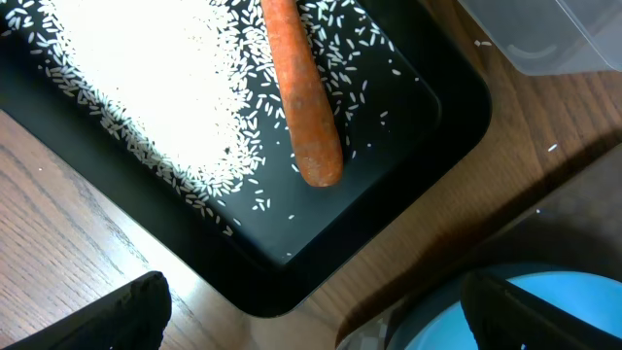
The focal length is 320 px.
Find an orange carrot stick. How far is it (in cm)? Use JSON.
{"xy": [302, 97], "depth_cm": 17.8}
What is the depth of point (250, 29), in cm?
18.9
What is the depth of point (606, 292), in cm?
19.3
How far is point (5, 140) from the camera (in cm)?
19.8
